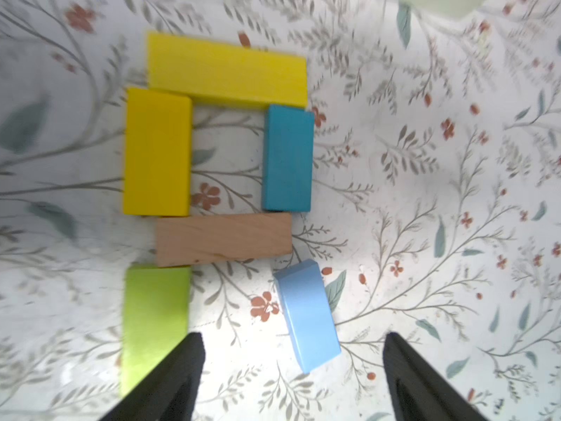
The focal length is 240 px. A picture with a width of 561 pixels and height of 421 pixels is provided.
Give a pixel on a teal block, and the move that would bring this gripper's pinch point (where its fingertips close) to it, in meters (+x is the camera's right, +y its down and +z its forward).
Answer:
(287, 158), offset (0.000, -0.080, 0.049)

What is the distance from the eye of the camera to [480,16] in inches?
8.27

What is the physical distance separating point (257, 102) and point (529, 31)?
309 millimetres

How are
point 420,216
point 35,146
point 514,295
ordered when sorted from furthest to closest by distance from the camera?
point 514,295, point 420,216, point 35,146

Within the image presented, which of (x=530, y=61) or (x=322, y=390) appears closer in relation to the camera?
(x=322, y=390)

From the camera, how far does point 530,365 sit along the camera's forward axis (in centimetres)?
23.4

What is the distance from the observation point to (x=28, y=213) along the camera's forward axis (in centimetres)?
12.3

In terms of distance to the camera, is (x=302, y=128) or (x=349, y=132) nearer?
(x=302, y=128)

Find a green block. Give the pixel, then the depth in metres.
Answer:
(154,320), 0.125 metres

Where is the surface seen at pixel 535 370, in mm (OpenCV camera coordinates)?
(271, 159, 236)

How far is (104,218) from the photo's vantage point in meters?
0.13

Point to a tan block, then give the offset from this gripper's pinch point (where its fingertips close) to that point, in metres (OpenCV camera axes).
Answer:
(223, 239), offset (-0.037, -0.035, 0.039)

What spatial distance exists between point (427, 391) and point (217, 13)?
198 millimetres

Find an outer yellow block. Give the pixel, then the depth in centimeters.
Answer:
(227, 69), 13.5 centimeters

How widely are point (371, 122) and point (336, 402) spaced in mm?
198

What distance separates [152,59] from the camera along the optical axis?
12.5 cm

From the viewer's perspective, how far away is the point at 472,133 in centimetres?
20.9

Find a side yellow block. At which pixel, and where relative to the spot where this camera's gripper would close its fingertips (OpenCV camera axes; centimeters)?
(156,153), offset (-6.9, -7.8, 2.9)

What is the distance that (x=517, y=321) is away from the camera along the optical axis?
0.746 feet

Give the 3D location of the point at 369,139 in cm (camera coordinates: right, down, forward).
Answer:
(6.9, -5.1, 17.8)

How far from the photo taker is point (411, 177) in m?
0.19

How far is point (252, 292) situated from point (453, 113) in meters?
0.22
